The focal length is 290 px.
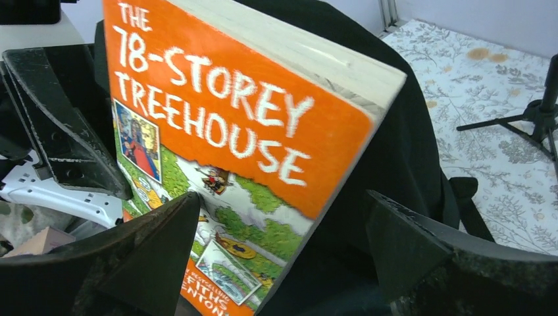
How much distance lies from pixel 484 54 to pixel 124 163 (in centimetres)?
68.9

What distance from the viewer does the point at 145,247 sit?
0.091m

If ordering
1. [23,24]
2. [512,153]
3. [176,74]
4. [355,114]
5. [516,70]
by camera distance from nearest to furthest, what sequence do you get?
[355,114], [176,74], [23,24], [512,153], [516,70]

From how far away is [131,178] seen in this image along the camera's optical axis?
0.589 ft

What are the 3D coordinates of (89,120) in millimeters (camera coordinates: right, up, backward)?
(-156, 33, -228)

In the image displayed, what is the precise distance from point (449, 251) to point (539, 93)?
58.5 cm

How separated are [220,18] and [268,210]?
0.255 feet

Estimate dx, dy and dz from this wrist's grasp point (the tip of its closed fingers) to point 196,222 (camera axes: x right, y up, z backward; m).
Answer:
(-0.042, -0.012, 0.007)

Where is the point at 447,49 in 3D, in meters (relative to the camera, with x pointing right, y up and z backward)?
(0.373, 0.252, -0.634)

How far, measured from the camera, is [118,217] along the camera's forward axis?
478 mm

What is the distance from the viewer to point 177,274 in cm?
11.8

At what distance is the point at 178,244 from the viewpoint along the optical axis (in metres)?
0.119

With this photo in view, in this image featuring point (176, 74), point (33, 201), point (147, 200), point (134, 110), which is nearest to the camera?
point (176, 74)

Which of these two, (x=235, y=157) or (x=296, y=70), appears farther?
(x=235, y=157)

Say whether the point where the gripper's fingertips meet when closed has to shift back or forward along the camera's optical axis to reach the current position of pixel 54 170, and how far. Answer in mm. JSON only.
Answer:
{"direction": "forward", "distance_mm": 61}

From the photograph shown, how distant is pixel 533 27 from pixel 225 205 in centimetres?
65.4

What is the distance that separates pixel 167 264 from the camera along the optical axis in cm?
10.7

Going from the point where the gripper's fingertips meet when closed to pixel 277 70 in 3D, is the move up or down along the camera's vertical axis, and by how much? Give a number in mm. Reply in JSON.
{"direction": "up", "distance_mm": 48}

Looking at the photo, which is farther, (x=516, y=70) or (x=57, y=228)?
(x=57, y=228)

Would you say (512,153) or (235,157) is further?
(512,153)

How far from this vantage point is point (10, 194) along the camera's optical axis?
45.9 centimetres

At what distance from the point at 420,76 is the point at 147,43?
628 millimetres

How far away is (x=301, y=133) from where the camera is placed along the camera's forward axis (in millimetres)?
100

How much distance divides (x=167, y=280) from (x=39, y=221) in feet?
2.880

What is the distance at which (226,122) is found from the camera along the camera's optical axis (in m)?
0.115

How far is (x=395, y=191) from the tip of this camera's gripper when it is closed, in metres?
0.068

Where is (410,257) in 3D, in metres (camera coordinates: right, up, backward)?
(0.042, -0.031, -0.092)
